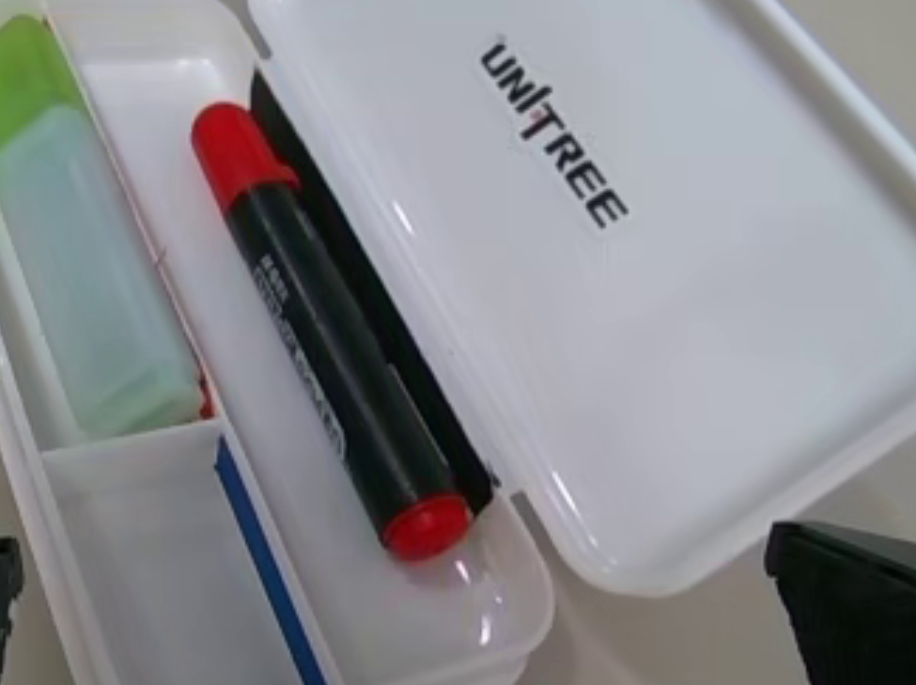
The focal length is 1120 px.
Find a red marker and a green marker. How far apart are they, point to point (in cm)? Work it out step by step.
Red marker: pixel (387, 449), depth ≈ 20.8 cm
Green marker: pixel (131, 373), depth ≈ 20.7 cm
Gap in the image plane ≈ 5.0 cm
Depth gap = 20.8 − 20.7 = 0.1 cm
Straight-line distance = √(gap in the image plane² + depth gap²) = √(5.0² + 0.1²) = 5.0 cm
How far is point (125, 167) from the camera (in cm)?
25.8
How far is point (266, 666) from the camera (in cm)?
19.3
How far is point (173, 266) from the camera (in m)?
0.243
